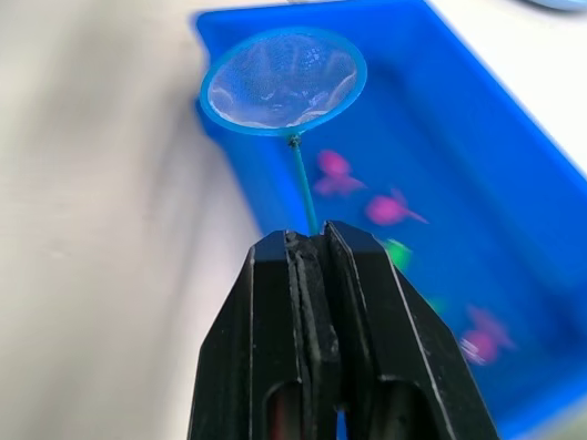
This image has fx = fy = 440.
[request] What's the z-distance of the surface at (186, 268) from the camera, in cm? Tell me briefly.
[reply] The surface at (186, 268) sits 26.5 cm from the camera.
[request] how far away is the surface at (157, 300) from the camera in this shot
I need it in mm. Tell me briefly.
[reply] The z-distance from the camera to the surface at (157, 300) is 254 mm.
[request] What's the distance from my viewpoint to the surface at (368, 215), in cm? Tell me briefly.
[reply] Measured from the camera, the surface at (368, 215) is 28.5 cm away.
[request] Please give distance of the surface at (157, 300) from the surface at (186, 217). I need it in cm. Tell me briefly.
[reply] Going straight from the surface at (157, 300) to the surface at (186, 217) covers 5.6 cm.
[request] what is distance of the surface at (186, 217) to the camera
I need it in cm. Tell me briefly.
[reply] Seen from the camera, the surface at (186, 217) lies at a depth of 28.0 cm.
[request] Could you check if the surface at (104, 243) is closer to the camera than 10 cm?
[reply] No.
